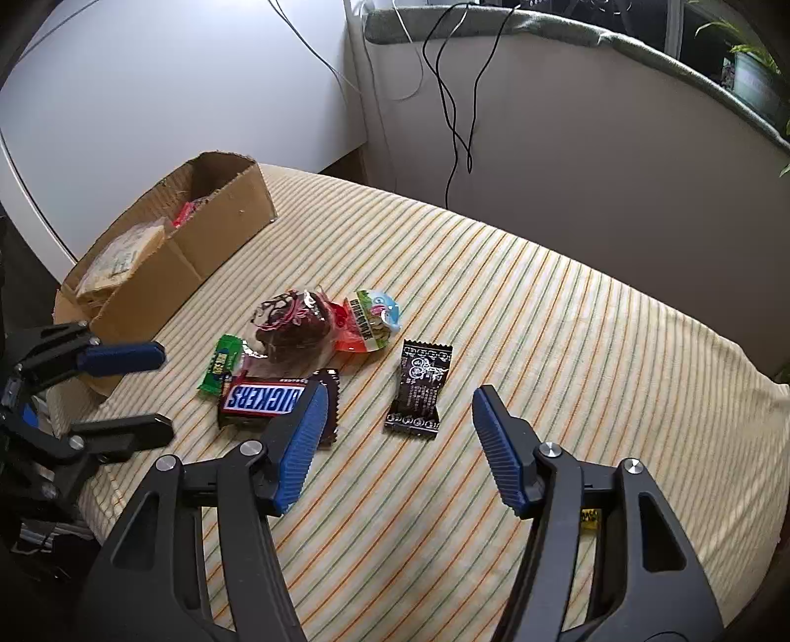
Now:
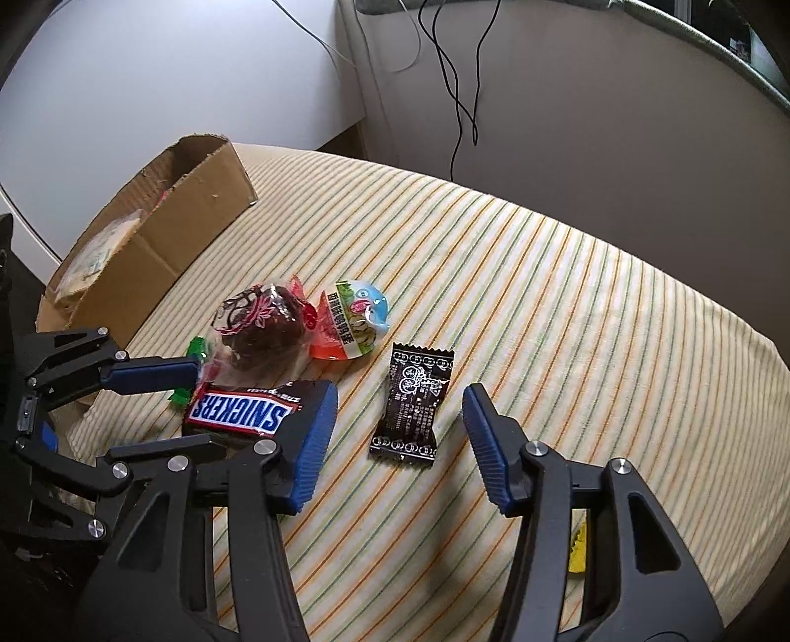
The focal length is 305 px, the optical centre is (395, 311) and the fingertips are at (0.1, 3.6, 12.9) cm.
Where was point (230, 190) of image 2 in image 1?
[254, 207]
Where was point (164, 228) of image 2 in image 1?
[196, 236]
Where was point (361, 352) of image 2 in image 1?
[378, 346]
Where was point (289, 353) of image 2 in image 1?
[314, 349]
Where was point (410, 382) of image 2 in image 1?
[418, 369]
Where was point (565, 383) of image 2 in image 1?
[541, 374]
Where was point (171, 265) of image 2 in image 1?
[197, 271]
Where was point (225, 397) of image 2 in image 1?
[260, 388]
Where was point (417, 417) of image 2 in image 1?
[424, 396]
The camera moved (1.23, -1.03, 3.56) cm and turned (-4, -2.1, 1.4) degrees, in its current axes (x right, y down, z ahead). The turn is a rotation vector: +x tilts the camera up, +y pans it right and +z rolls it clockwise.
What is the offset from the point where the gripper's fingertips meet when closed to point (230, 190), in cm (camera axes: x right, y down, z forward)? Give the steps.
Match in image 1: (254, 207)
Lens distortion: too large to triangulate
Depth by eye ≈ 20.7 cm
Right of the camera ≈ -13.4 cm
Down from the camera ≈ -9.8 cm
From the fingertips = (right, down, depth) − fingertips = (-13.4, -9.8, 20.7) − (0.1, 3.6, 12.9) = (-13.5, -13.4, 7.8) cm
Between the fingers? no
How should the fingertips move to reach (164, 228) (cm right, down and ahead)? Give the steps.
Match in image 1: (196, 236)
Lens distortion: too large to triangulate
Depth by eye ≈ 16.9 cm
Right of the camera ≈ -16.9 cm
Down from the camera ≈ -6.1 cm
From the fingertips = (right, down, depth) − fingertips = (-16.9, -6.1, 16.9) − (0.1, 3.6, 12.9) = (-17.0, -9.7, 4.0) cm
Between the fingers? no
